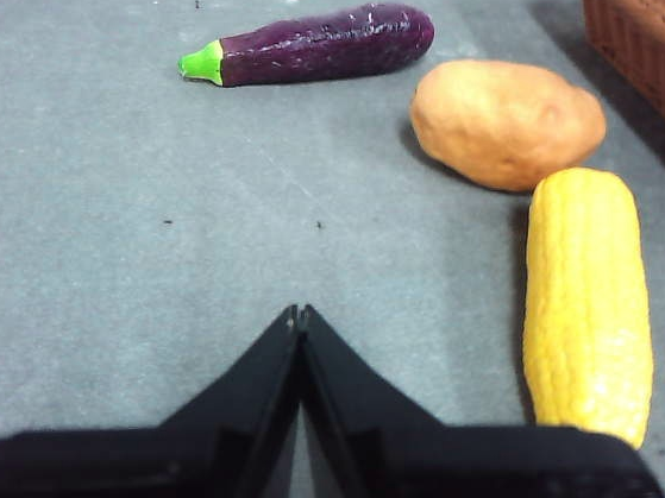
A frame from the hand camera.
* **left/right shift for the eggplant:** 1.0 cm right
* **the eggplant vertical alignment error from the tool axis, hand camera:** 5.2 cm up
